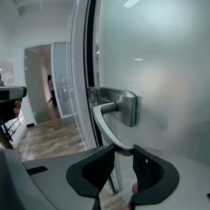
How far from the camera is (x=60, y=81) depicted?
6.779ft

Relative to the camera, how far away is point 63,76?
6.741 feet

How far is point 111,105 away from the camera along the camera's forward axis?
0.15 m

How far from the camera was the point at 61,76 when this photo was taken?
203.1 centimetres

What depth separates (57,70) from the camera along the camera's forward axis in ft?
6.41

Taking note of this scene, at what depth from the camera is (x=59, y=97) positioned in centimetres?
217.6

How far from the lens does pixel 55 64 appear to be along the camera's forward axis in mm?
1892

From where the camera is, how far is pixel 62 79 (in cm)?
206.1

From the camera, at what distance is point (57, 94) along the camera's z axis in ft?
6.97
